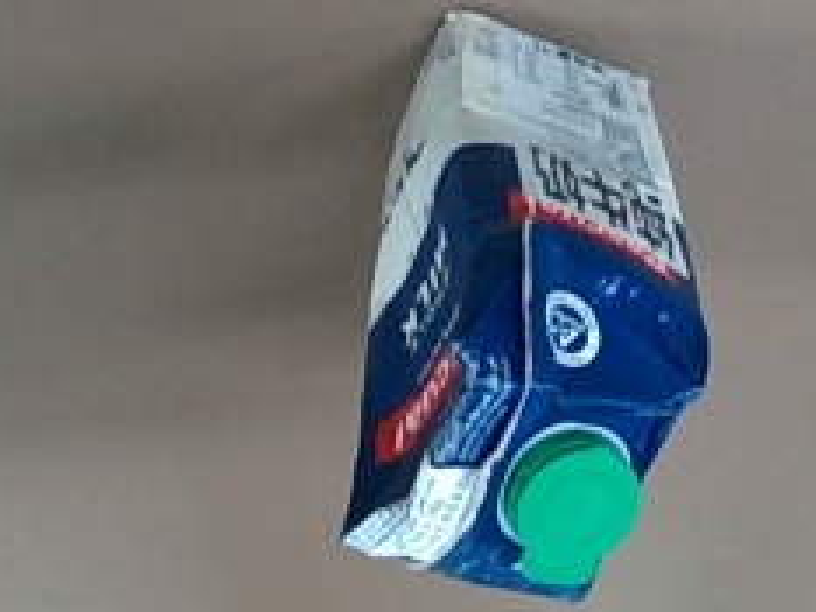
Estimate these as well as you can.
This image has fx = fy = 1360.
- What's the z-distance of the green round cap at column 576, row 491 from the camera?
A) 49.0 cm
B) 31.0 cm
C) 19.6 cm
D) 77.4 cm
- B)
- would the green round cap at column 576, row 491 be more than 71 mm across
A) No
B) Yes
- A)
